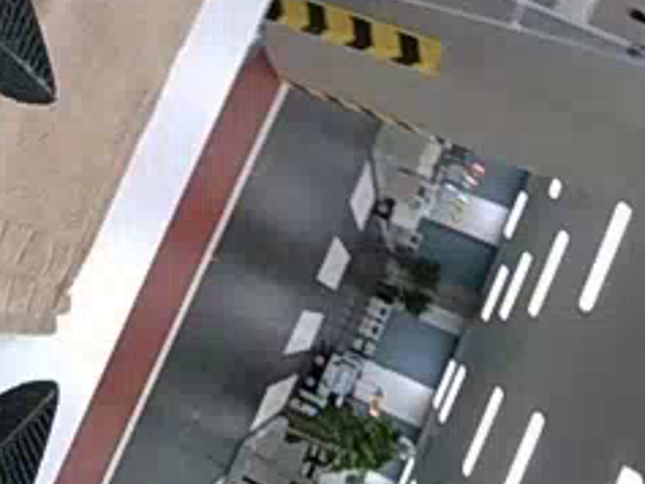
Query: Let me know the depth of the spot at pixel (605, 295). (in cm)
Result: 582.7 centimeters
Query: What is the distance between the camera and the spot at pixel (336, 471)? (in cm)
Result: 867.9 centimeters
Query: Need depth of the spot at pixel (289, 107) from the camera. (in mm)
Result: 3499 millimeters
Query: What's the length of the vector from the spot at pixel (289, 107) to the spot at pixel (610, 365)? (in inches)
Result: 134.1 inches
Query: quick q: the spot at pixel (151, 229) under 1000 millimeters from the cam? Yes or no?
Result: Yes
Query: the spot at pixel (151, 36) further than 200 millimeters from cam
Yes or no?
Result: Yes
